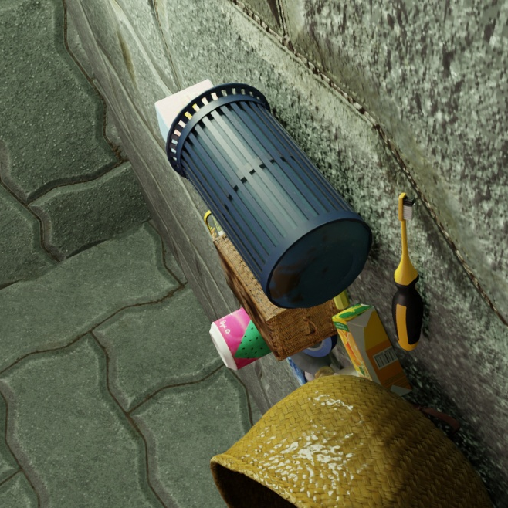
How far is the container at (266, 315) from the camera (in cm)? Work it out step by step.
Endpoints: (222, 234), (299, 352)
Real size: about 20.4 cm
Apparent size = sqrt((299 - 222)^2 + (352 - 234)^2) = 141 px
Focal length: about 710 px
Distance = focal length * real size / apparent size = 710 * 20.4 / 141 = 102.7 cm
